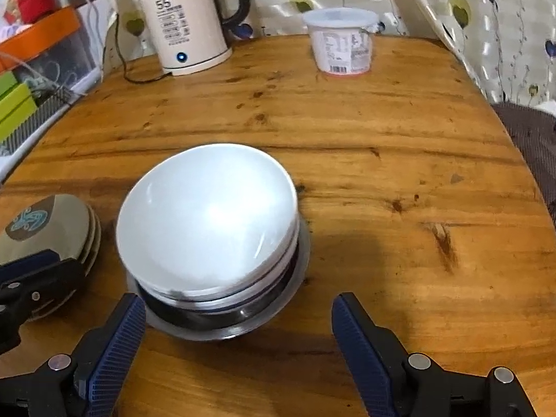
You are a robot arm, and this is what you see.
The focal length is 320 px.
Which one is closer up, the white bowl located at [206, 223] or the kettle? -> The white bowl.
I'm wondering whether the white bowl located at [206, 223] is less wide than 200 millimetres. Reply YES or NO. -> YES.
